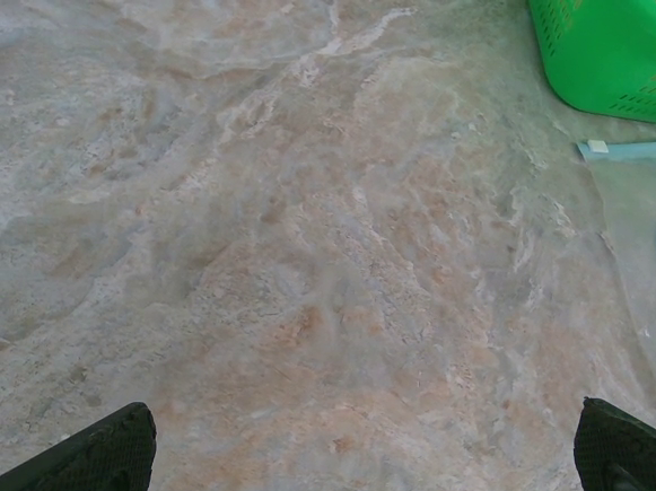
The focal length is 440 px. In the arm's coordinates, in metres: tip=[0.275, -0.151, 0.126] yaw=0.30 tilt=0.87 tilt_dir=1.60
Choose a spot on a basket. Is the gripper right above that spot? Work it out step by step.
Basket: pixel (626, 59)
Where the gripper would land: (287, 430)
Error right in the picture ≈ 0.187 m
Error up in the picture ≈ 0.211 m
Picture right, in the arm's axes = (cos(yaw), sin(yaw)) = (cos(0.30), sin(0.30)) = (0.955, 0.296)
Picture up, in the arm's axes = (-sin(yaw), cos(yaw)) = (-0.296, 0.955)
Move = error right × picture right + error up × picture up = 0.187 × (0.955, 0.296) + 0.211 × (-0.296, 0.955) = (0.116, 0.257) m
New position = tip + move = (0.275, -0.151) + (0.116, 0.257) = (0.391, 0.106) m
Distance to move = √(0.116² + 0.257²) = 0.282 m
Lined up (within 0.02 m)? 0.282 ≥ 0.02, so no
